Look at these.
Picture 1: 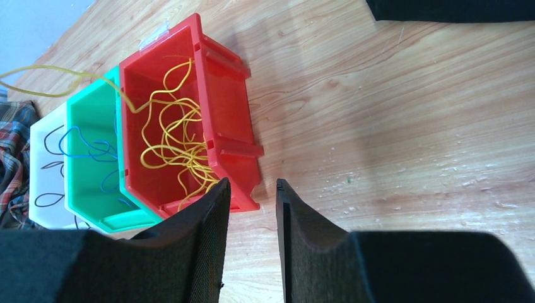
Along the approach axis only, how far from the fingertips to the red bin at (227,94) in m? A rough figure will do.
0.13
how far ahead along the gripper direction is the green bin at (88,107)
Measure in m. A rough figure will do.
0.19
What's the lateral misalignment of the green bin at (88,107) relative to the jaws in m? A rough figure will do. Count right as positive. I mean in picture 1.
-0.23
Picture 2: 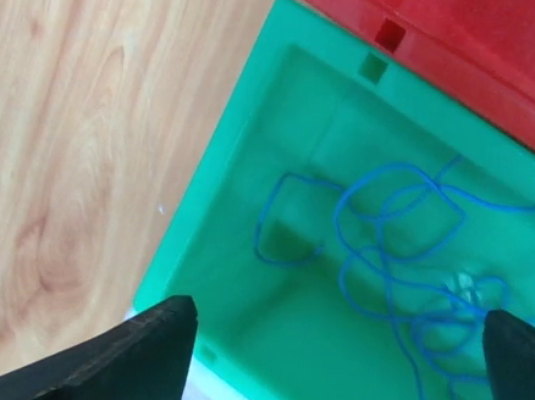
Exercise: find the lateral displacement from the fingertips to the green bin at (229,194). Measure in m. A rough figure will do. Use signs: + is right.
-0.04
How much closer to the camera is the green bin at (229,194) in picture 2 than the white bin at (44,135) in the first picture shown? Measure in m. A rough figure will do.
0.24
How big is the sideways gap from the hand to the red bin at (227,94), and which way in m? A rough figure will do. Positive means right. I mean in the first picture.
-0.03
